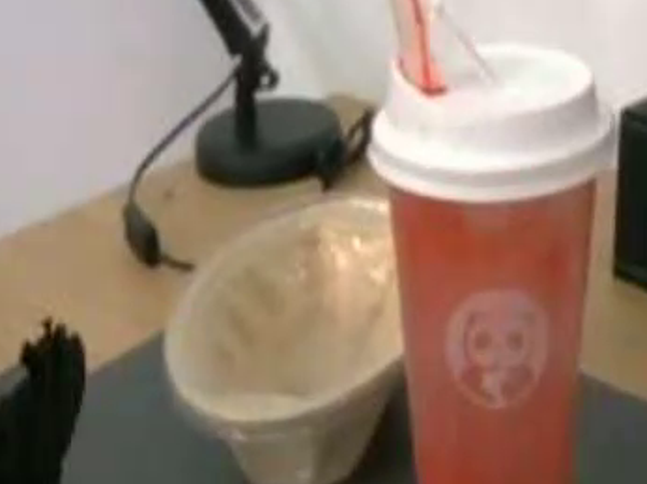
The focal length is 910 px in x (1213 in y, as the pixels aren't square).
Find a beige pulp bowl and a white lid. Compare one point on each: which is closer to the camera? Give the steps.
Beige pulp bowl: pixel (283, 333), depth ~ 54.8 cm
White lid: pixel (526, 131), depth ~ 29.4 cm
Compare the depths: 29.4 < 54.8
Closer to the camera: white lid
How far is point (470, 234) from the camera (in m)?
0.31
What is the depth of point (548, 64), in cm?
33.0
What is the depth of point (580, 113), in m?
0.30
